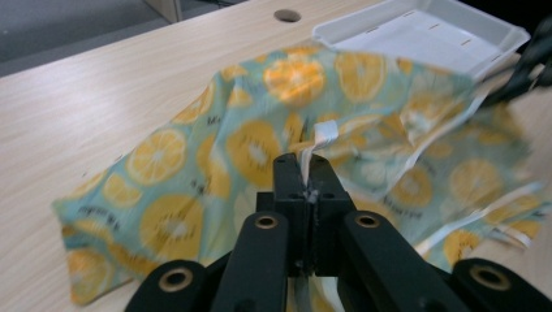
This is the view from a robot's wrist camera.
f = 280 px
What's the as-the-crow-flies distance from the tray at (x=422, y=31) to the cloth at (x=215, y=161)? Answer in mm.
494
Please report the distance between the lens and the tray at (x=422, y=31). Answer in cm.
51.4
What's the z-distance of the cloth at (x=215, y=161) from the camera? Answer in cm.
21.4
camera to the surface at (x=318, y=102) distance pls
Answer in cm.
23.2
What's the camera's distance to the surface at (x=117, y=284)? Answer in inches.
8.4
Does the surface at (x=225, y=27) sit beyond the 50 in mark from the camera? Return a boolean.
False
